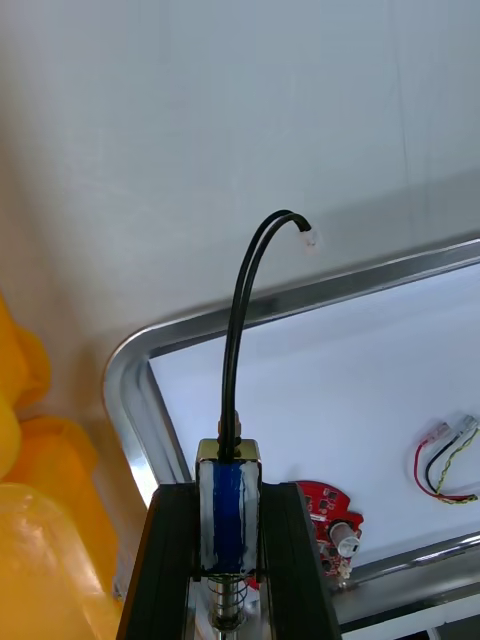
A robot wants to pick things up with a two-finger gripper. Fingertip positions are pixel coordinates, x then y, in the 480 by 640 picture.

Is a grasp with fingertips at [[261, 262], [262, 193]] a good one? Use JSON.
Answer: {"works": true}

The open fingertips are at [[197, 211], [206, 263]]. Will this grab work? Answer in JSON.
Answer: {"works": false, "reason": "misses"}

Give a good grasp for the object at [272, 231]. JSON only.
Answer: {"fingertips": [[235, 203], [310, 249]]}

